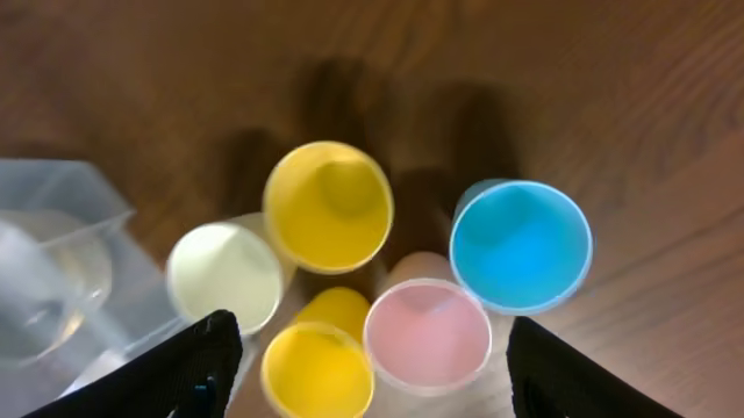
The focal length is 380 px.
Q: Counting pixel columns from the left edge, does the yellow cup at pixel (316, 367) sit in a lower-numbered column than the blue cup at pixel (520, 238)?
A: Yes
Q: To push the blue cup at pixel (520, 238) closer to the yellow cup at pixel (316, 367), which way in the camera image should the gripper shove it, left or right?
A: Left
